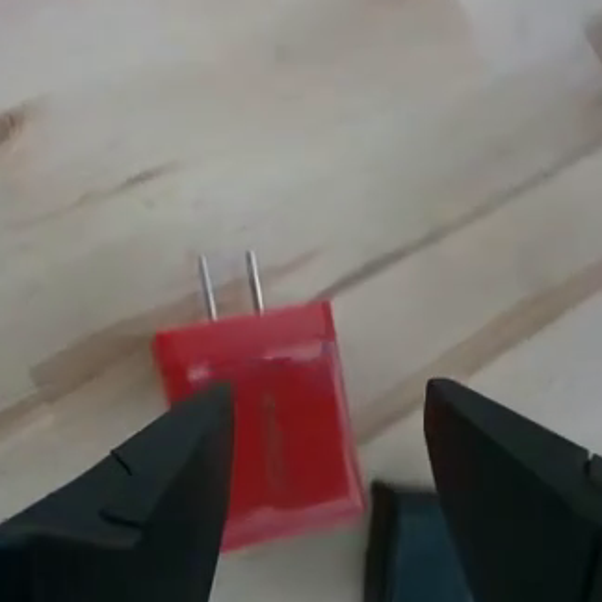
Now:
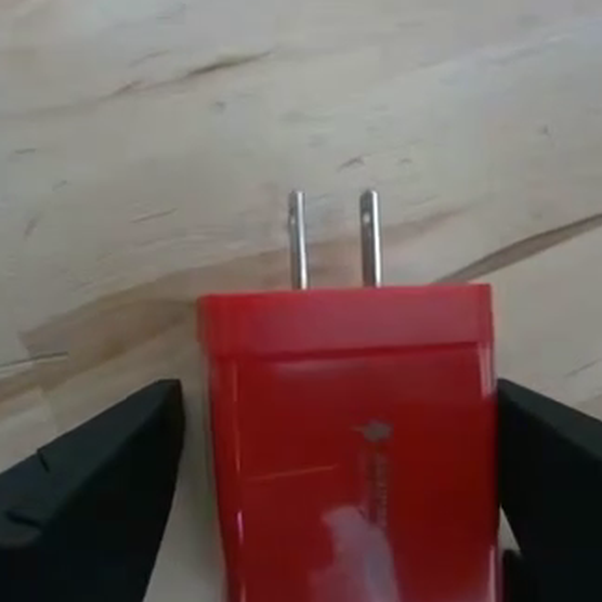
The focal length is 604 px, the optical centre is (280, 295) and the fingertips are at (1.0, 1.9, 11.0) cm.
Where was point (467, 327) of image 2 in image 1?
[319, 332]
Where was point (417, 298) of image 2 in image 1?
[286, 316]
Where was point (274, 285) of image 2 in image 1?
[198, 318]
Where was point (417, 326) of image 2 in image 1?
[281, 331]
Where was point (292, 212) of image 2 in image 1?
[201, 270]
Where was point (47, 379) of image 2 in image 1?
[49, 398]
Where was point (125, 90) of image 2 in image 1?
[83, 198]
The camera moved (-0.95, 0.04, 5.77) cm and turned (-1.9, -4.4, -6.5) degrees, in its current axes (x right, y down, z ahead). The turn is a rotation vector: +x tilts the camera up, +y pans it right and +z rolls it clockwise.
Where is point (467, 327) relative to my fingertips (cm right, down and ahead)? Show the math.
In image 1: (319, 332)
Lens distortion: small
Without the rotation = (319, 332) rotated by (1.9, 4.4, 6.5) degrees = (362, 319)
Shift in x = 362 - 467 = -105 px
Pixels from centre = 362 - 280 = 82 px
Depth = (focal length * move right - pixels from centre * move ahead) / shift = (604 * (-0.95) - 82 * 5.77) / (-105) = (-573.8 - 473.14) / (-105) = -1046.94 / (-105) = 10.0 cm
Right of the camera = (x - centre x) * depth / focal length = (467 - 280) * 10.0 / 604 = 3.1 cm
Down from the camera = (y - centre y) * depth / focal length = (327 - 295) * 10.0 / 604 = 0.5 cm
From the fingertips = (right, down, depth) - fingertips = (3.1, 0.5, 10.0) - (1.0, 1.9, 11.0) = (2.1, -1.4, -1.0) cm
Is that point where the fingertips would close? maybe
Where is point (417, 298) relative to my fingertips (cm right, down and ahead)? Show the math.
In image 1: (286, 316)
Lens distortion: small
Without the rotation = (286, 316) rotated by (1.9, 4.4, 6.5) degrees = (331, 299)
Shift in x = 331 - 417 = -86 px
Pixels from centre = 331 - 280 = 51 px
Depth = (focal length * move right - pixels from centre * move ahead) / shift = (604 * (-0.95) - 51 * 5.77) / (-86) = (-573.8 - 294.27) / (-86) = -868.07 / (-86) = 10.1 cm
Right of the camera = (x - centre x) * depth / focal length = (417 - 280) * 10.1 / 604 = 2.3 cm
Down from the camera = (y - centre y) * depth / focal length = (298 - 295) * 10.1 / 604 = 0.1 cm
From the fingertips = (right, down, depth) - fingertips = (2.3, 0.1, 10.1) - (1.0, 1.9, 11.0) = (1.3, -1.8, -0.9) cm
Is that point where the fingertips would close? no
